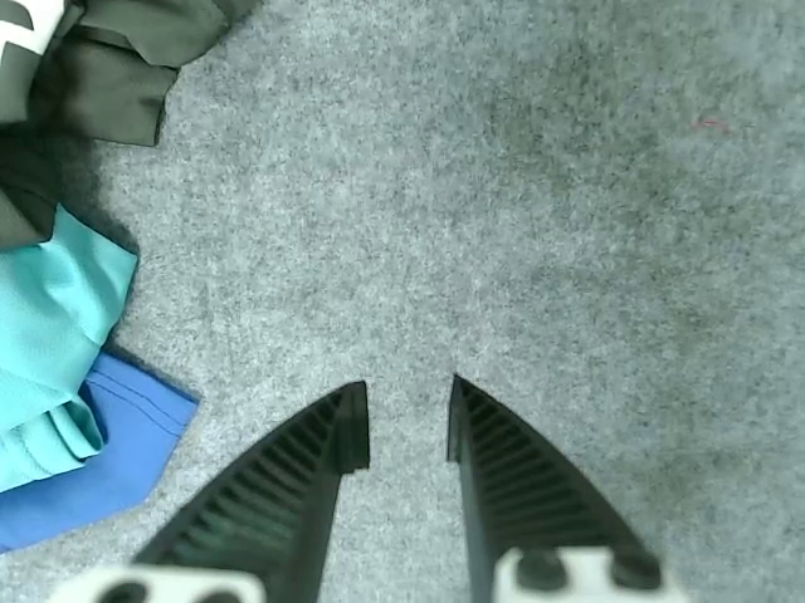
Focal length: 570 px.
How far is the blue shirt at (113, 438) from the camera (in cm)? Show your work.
Actual size ≈ 8.5 cm
Endpoints: (41, 540), (156, 379)
Size in pixels = √((156 - 41)² + (540 - 379)²) = 198 px
Distance from the camera = focal length · actual size / size in pixels = 570 · 8.5 / 198 = 24.5 cm
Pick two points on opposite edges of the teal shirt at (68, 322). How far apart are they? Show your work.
Actual size ≈ 10.5 cm
Endpoints: (68, 212), (68, 470)
Size in pixels = 470 - 212 = 258 px
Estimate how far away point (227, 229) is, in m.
0.22
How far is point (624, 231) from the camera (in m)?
0.22
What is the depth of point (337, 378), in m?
0.24
